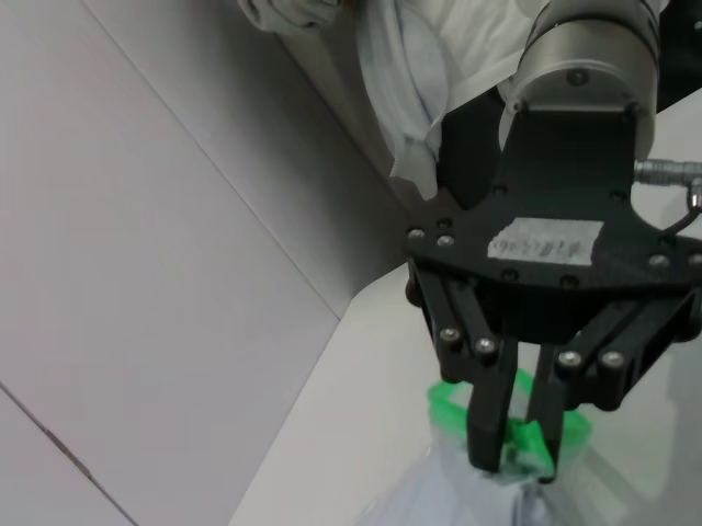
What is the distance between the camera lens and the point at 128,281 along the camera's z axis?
0.577 metres

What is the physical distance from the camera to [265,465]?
23.78 inches

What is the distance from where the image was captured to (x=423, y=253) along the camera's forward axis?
21.6 centimetres

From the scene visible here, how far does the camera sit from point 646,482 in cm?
30.1

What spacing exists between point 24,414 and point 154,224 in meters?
0.217

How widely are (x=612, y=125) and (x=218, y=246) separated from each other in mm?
487

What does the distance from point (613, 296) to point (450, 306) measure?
1.81 inches

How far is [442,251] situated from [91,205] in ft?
1.443

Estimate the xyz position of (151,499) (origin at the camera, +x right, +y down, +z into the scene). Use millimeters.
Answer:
(-146, 178, 513)

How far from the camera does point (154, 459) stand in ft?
1.735

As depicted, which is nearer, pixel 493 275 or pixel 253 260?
pixel 493 275

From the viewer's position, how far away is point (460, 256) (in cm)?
21.1

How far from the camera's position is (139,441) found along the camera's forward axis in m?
0.526

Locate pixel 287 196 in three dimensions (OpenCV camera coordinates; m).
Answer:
(-0.068, -0.085, 0.811)

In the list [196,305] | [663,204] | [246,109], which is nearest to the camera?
[663,204]

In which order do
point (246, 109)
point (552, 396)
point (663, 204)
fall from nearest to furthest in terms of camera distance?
point (552, 396) → point (663, 204) → point (246, 109)

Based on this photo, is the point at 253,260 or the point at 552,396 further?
the point at 253,260

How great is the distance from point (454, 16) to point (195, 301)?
15.49 inches

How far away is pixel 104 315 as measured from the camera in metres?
0.545

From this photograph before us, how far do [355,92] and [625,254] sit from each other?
0.784 m

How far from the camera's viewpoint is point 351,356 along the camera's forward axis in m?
0.682

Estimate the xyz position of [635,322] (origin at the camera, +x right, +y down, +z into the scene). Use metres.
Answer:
(0.080, 0.016, 0.185)

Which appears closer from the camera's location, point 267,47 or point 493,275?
point 493,275
